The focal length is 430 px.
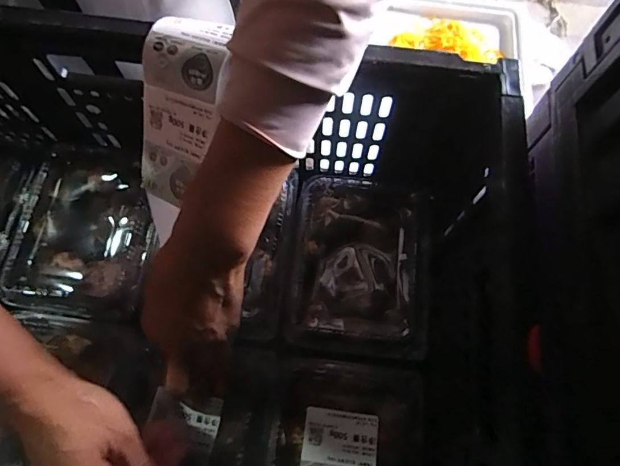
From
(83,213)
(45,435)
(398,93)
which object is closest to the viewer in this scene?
(45,435)

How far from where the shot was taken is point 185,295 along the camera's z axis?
28.8cm

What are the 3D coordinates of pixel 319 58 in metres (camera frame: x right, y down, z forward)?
(0.005, -0.092, 0.226)

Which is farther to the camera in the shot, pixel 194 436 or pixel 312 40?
pixel 194 436

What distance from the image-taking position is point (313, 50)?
8.79 inches

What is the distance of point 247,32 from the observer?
0.742 ft

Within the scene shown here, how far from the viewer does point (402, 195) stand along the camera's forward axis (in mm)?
422

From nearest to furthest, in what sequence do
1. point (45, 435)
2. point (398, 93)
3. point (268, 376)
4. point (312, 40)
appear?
1. point (312, 40)
2. point (45, 435)
3. point (398, 93)
4. point (268, 376)

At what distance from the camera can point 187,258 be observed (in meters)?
0.280

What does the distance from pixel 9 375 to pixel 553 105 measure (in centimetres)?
39.0

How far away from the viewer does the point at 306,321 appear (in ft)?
1.278

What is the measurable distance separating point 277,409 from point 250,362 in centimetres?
4.6

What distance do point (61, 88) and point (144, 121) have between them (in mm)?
102

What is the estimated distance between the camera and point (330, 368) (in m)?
0.381

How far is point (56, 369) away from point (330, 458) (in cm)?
21.3

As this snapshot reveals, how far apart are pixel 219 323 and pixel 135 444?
9.1 cm

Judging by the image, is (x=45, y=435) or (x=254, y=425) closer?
(x=45, y=435)

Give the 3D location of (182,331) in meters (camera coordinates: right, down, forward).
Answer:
(-0.089, 0.069, 0.301)

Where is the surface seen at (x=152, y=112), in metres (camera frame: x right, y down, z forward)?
(-0.118, -0.091, 0.323)

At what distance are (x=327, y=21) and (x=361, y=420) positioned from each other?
295 mm

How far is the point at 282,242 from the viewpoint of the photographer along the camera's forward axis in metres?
0.419

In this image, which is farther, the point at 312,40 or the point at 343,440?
the point at 343,440

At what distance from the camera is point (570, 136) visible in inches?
10.37
